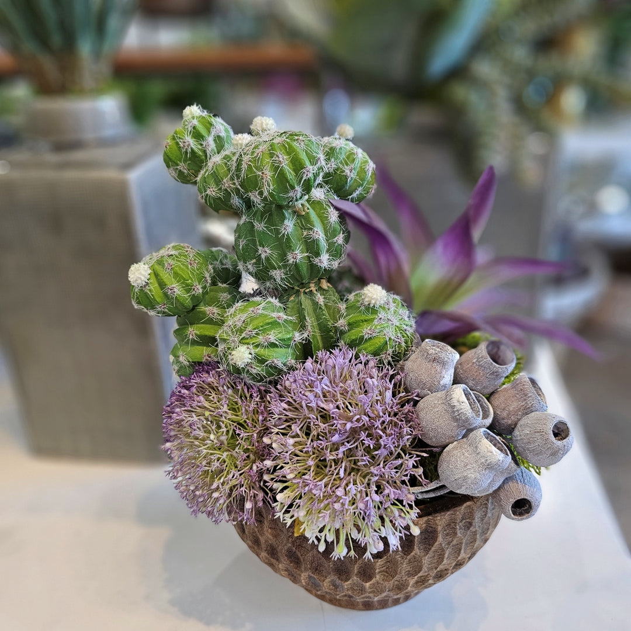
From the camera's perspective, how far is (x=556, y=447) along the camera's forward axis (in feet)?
0.98

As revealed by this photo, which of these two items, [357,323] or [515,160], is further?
[515,160]

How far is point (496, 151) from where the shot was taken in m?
0.65

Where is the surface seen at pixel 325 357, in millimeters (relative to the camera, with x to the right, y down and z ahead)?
(6, 23, 313)

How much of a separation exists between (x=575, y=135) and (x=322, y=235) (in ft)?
5.19

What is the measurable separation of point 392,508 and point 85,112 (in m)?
0.48

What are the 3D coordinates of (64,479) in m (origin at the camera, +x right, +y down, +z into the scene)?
(-0.25, 0.16, 0.57)

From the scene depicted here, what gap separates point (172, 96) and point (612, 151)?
119cm

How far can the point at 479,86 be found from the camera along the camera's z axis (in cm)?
68

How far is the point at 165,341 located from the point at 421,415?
32cm

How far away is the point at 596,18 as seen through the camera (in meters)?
0.80

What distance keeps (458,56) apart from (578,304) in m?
0.58

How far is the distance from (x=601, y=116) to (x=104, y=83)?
139cm

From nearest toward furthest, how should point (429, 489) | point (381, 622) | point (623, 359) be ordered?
point (429, 489) → point (381, 622) → point (623, 359)

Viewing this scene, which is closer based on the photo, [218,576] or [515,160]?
[218,576]

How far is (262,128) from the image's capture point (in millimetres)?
329

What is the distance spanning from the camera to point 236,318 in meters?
0.31

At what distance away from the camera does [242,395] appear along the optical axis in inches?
12.9

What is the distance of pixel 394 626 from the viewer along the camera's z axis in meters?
0.38

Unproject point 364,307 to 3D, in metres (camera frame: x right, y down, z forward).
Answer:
(0.03, 0.00, 0.33)

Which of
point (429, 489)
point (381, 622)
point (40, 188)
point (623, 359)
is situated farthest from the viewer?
point (623, 359)

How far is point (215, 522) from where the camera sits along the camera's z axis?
0.33m

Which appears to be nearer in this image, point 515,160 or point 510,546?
point 510,546
